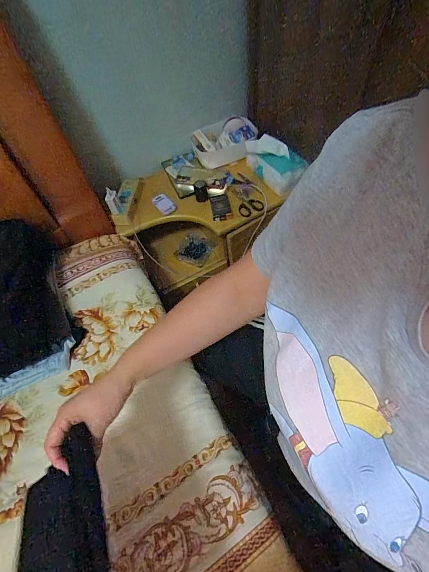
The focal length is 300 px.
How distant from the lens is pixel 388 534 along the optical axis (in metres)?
0.230

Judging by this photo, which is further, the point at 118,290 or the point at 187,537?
the point at 118,290

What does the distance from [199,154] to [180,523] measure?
924 millimetres

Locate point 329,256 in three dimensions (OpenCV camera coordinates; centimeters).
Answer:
(10.2, -2.6, 27.2)

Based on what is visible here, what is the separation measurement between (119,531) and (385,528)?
423 millimetres

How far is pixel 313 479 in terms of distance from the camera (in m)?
0.280

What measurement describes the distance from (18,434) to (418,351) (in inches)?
27.01

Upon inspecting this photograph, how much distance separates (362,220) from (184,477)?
1.627ft

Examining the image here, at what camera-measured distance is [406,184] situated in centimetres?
21.9

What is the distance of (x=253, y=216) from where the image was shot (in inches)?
35.34

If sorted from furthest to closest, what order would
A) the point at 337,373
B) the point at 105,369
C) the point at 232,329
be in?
1. the point at 105,369
2. the point at 232,329
3. the point at 337,373

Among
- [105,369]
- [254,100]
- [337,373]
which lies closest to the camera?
[337,373]

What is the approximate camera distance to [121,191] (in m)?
0.923

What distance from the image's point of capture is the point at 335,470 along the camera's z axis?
0.264 m

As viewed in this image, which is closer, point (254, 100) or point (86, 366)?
point (86, 366)

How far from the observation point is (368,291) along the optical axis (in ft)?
0.798

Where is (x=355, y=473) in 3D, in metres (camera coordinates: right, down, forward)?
(0.117, 0.155, 0.252)

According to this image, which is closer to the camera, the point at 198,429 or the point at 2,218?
the point at 198,429

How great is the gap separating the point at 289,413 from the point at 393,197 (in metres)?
0.211

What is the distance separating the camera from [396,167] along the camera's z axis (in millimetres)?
226

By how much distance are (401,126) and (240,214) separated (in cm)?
67.3

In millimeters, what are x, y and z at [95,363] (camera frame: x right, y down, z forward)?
(-252, 165, 646)

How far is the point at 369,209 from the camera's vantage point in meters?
0.239
